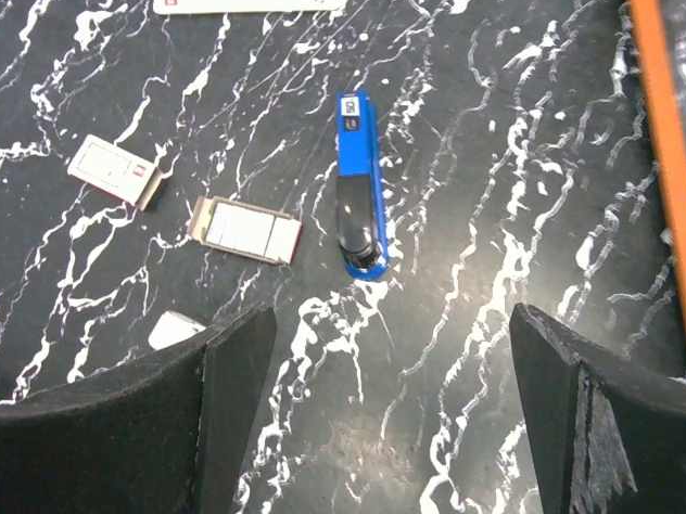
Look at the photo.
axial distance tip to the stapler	17.7 centimeters
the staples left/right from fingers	left by 12.8 centimeters
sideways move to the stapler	left by 2.8 centimeters
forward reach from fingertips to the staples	18.9 centimeters
